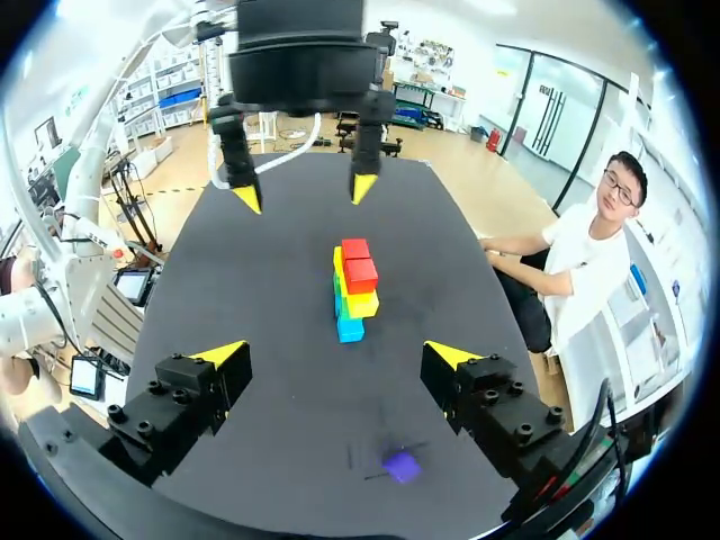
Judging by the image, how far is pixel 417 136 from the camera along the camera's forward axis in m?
3.012

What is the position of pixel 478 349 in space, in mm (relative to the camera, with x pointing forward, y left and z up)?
(322, -216, -141)

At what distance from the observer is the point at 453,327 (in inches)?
13.64

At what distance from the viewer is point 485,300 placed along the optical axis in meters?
0.384

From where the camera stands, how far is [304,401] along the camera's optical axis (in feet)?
0.861

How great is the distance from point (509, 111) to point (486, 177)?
2.428 m

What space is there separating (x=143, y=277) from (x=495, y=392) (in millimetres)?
1154

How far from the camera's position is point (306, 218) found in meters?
0.486

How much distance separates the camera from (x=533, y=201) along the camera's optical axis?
230.1 cm

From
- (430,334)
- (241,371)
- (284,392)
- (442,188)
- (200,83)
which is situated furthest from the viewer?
(200,83)

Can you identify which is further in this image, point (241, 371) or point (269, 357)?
point (269, 357)

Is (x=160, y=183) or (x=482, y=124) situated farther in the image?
(x=482, y=124)

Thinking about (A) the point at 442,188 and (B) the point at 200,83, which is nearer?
(A) the point at 442,188

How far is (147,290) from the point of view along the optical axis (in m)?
0.742

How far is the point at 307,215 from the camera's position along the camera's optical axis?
494 mm

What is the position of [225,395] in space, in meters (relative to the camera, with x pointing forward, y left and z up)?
(0.074, 0.047, -0.052)

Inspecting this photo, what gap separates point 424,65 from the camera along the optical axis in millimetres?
2863

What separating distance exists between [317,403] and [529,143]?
4.825 metres

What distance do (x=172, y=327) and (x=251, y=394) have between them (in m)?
0.172

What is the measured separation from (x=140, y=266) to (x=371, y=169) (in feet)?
4.057

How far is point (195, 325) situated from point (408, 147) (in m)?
2.998

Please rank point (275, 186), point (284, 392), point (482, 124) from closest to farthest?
point (284, 392), point (275, 186), point (482, 124)

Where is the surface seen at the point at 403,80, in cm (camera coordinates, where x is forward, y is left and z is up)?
(305.0, -98.1, 305.5)
